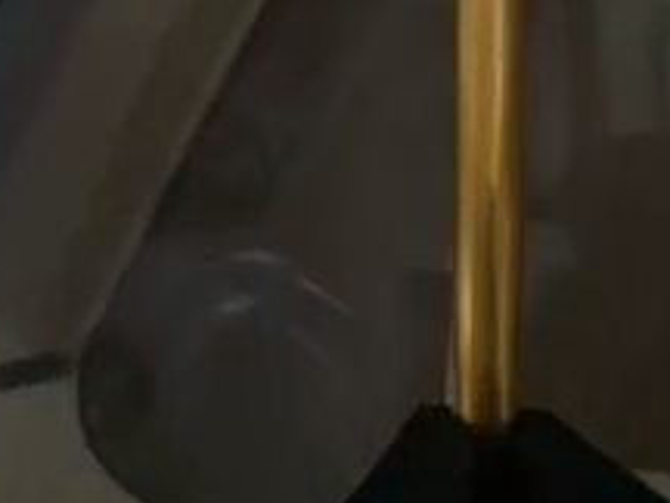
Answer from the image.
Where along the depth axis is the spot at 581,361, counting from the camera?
about 16.4 cm
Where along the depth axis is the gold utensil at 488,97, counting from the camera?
about 9.5 cm
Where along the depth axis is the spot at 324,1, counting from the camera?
about 17.6 cm
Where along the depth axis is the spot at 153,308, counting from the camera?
about 18.9 cm
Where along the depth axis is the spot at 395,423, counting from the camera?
about 17.5 cm
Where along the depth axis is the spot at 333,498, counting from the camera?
about 17.9 cm
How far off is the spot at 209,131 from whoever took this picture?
about 18.4 cm
